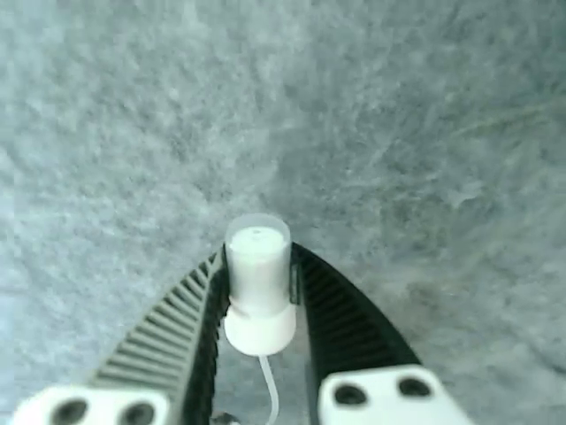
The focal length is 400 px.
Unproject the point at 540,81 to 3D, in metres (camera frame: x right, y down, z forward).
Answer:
(0.077, -0.040, 0.119)

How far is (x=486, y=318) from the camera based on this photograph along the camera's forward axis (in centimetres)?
17.9

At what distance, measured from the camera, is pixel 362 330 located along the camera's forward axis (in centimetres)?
9.3

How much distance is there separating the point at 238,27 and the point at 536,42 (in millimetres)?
86

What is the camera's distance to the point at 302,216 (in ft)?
0.50

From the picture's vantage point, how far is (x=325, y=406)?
0.07 m

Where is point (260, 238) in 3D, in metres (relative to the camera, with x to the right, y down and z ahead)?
(-0.007, 0.007, 0.119)

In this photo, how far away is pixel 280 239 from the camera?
0.12 meters

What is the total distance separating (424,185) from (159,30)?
10.1 centimetres

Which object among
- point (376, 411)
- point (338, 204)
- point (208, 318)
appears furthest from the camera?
point (338, 204)

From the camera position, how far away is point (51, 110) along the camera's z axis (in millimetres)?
137

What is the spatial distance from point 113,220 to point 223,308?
0.07 metres

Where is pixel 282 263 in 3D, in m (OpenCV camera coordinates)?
(0.000, 0.014, 0.120)

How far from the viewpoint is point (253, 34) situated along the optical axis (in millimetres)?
119

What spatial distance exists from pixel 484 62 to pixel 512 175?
0.139ft

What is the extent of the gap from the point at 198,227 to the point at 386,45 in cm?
9.4

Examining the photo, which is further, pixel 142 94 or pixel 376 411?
pixel 142 94

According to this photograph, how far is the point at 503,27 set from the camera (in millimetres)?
112

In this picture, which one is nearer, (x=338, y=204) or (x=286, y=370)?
(x=338, y=204)

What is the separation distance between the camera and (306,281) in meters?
0.12

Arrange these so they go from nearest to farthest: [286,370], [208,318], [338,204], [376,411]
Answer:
[376,411] < [208,318] < [338,204] < [286,370]

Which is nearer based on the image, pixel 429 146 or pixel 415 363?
pixel 415 363

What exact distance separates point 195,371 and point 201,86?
3.43 inches
